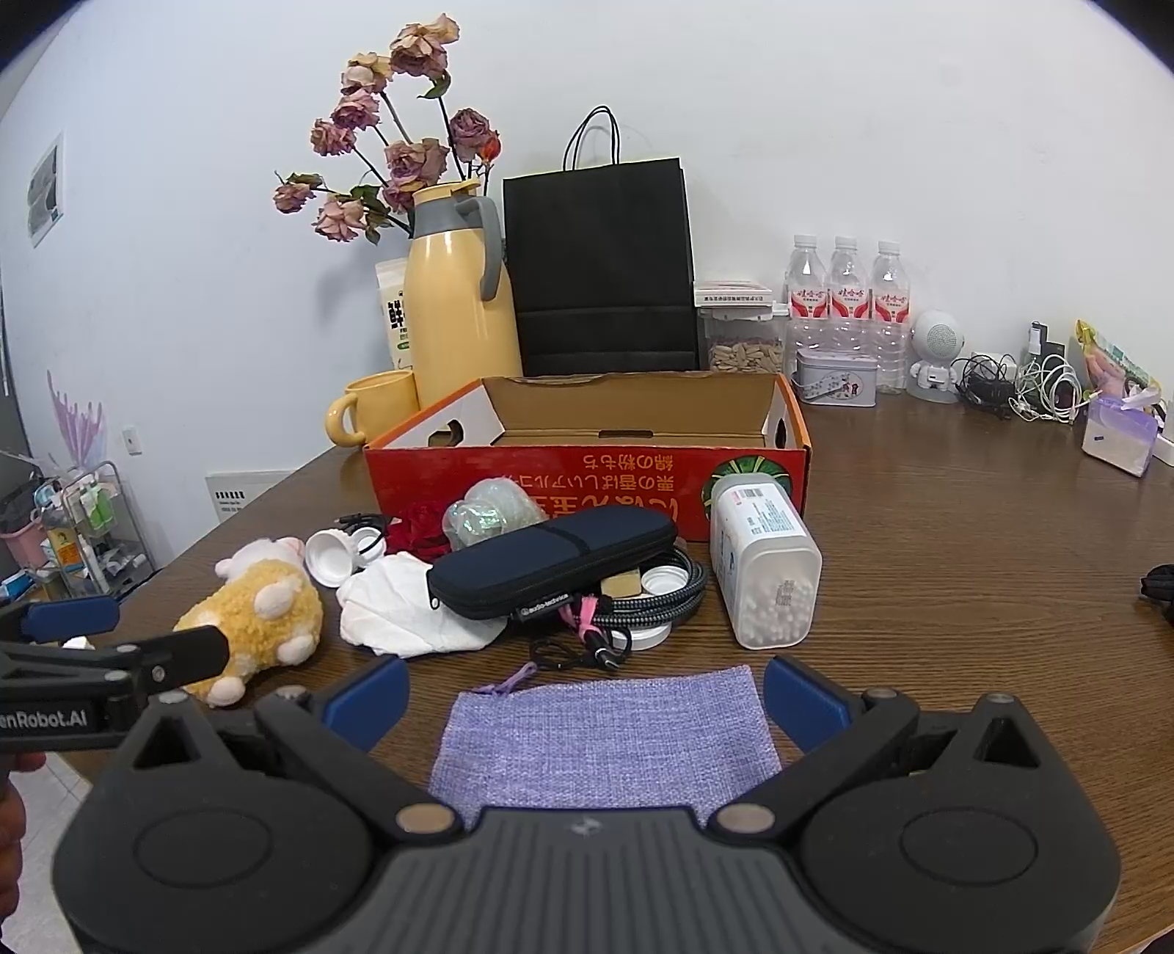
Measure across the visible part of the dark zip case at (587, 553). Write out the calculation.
True size ≈ 14.0 cm
Edge pixels: (437, 601), (675, 526)
Size in the image = √((675 - 437)² + (601 - 526)²) = 250 px
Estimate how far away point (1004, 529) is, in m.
0.345
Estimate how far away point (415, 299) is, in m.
0.598
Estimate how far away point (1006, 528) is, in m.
0.347
